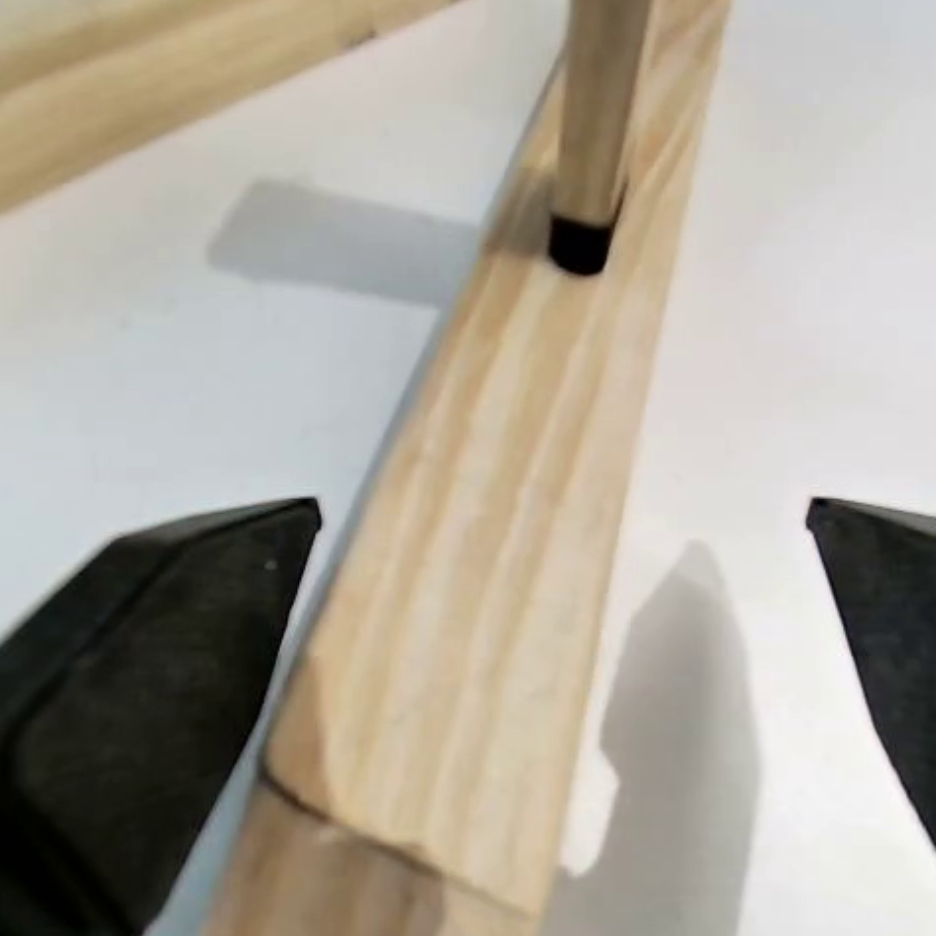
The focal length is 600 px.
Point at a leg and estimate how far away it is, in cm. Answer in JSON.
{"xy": [596, 170], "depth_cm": 11.3}
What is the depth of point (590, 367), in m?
0.115
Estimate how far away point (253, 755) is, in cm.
7.8
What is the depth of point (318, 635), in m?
0.090
